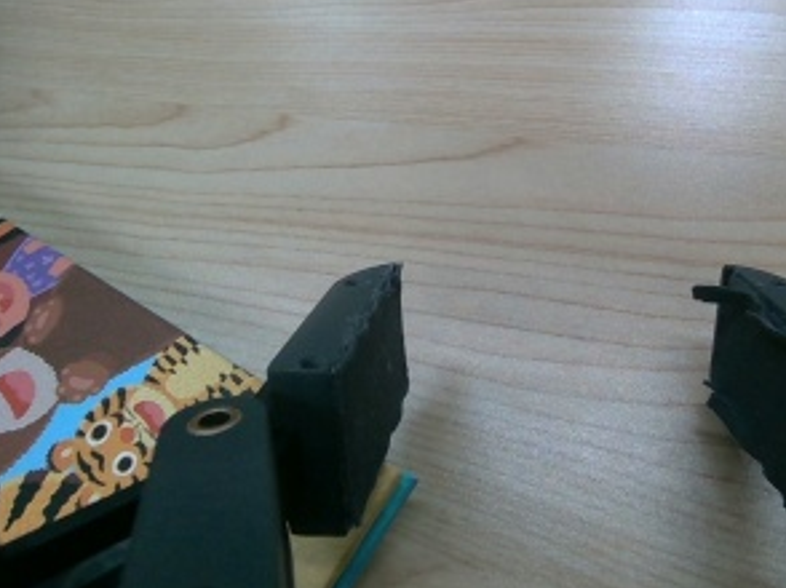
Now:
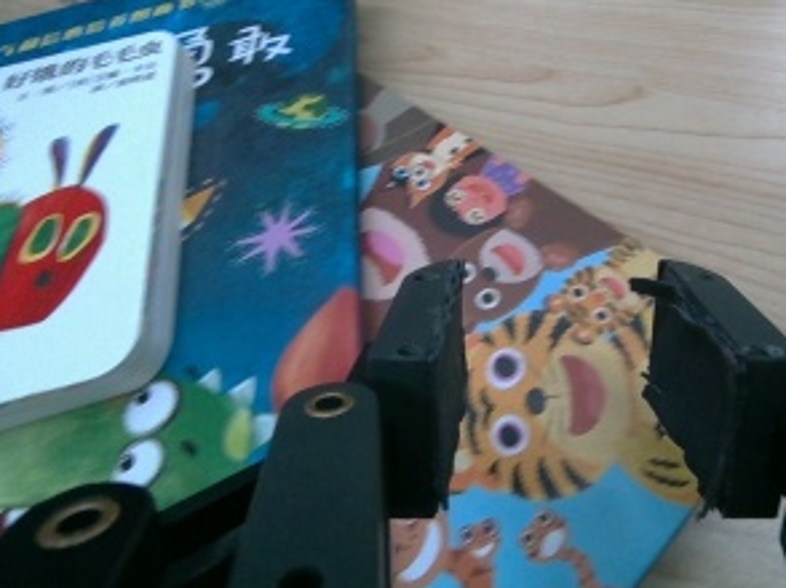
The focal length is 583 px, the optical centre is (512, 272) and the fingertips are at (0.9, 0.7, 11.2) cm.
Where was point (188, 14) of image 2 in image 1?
out of view
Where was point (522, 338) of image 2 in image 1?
[2, 522]
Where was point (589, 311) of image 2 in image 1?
[108, 460]
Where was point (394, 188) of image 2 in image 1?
out of view
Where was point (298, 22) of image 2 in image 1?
out of view
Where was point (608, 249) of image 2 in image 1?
[153, 358]
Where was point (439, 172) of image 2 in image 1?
out of view
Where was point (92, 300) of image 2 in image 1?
out of view
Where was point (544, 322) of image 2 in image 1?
[41, 488]
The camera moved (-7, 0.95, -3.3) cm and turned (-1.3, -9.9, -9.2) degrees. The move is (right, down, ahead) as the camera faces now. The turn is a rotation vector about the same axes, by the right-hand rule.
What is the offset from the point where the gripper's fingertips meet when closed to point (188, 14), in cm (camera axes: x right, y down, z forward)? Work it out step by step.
In image 1: out of view, so can't triangulate
Depth ≈ 21.7 cm
Right of the camera ≈ -12.2 cm
Down from the camera ≈ -9.7 cm
Offset = (right, down, depth) − fingertips = (-12.2, -9.7, 21.7) − (0.9, 0.7, 11.2) = (-13.1, -10.4, 10.5) cm
Between the fingers? no
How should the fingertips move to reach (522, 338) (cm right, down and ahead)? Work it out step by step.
In image 1: (2, 522)
Lens distortion: small
Without the rotation = (2, 522) rotated by (1.3, 9.9, 9.2) degrees = (134, 411)
Parallax in x = 134 − 522 = -388 px
Pixels from centre = 134 − 512 = -378 px
Depth = (focal length × move right − pixels from centre × move ahead) / parallax = (583 × (-7) − (-378) × (-3.3)) / (-388) = (-4081 − 1247.4) / (-388) = -5328.4 / (-388) = 13.7 cm
Right of the camera = (x − centre x) × depth / focal length = (522 − 512) × 13.7 / 583 = 0.2 cm
Down from the camera = (y − centre y) × depth / focal length = (338 − 272) × 13.7 / 583 = 1.6 cm
Offset = (right, down, depth) − fingertips = (0.2, 1.6, 13.7) − (0.9, 0.7, 11.2) = (-0.7, 0.9, 2.5) cm
Between the fingers? no
